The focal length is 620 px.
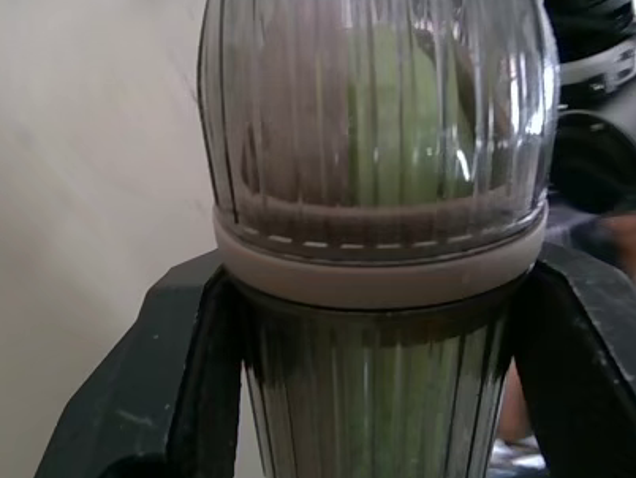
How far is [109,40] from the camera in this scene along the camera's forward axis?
0.184 metres

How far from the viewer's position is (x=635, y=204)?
0.322m

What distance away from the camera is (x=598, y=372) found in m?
0.063

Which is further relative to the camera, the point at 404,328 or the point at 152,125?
the point at 152,125

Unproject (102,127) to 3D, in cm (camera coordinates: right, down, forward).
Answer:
(-5.8, -3.0, 16.6)

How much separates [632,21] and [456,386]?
0.290 meters

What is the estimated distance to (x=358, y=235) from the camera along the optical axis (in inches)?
2.63

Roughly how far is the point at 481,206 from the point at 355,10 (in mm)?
25

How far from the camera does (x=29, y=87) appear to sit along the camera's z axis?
14.8 centimetres

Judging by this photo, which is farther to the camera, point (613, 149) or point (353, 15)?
point (613, 149)

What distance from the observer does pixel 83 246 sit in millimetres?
144

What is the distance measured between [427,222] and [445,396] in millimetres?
26

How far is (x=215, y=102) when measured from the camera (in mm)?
70

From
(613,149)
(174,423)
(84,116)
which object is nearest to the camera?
(174,423)

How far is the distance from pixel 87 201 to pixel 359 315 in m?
0.102

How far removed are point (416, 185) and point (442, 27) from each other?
1.7 centimetres

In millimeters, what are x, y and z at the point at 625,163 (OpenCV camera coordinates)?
(156, -38, 312)

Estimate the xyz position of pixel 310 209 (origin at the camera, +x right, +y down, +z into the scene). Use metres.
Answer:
(-0.001, -0.003, 0.067)

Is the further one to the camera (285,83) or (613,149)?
(613,149)

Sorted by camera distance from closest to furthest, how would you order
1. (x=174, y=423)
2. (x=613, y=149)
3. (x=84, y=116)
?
(x=174, y=423) → (x=84, y=116) → (x=613, y=149)

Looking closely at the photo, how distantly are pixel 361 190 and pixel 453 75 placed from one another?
1.6 centimetres

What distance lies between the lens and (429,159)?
6.5 centimetres

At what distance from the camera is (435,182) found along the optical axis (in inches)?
2.60
